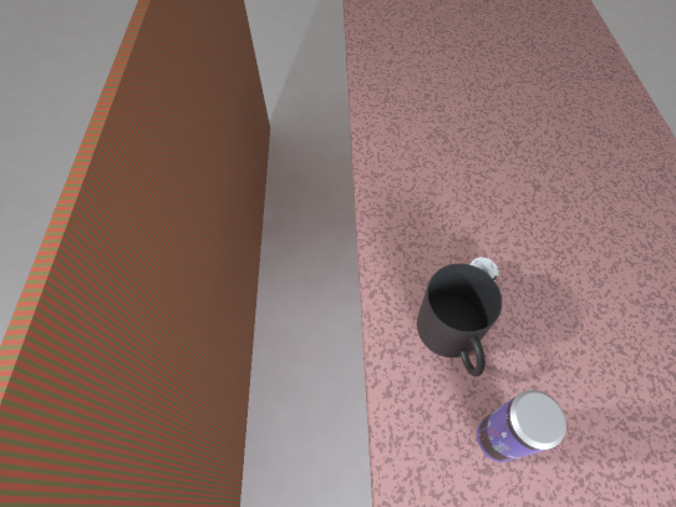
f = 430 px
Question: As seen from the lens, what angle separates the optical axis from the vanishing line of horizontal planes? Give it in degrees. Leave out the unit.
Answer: 59

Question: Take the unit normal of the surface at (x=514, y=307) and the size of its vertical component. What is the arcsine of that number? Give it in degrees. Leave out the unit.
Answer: 90

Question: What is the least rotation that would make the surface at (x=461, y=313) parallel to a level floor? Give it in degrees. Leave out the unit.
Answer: 0

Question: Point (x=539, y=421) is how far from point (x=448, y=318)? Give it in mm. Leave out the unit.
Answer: 204

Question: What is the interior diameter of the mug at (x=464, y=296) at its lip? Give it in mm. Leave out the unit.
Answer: 87

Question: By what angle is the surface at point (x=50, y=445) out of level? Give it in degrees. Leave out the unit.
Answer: 90

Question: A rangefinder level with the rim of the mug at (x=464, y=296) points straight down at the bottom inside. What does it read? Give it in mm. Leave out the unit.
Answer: 87

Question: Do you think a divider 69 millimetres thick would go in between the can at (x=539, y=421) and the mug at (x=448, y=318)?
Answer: no

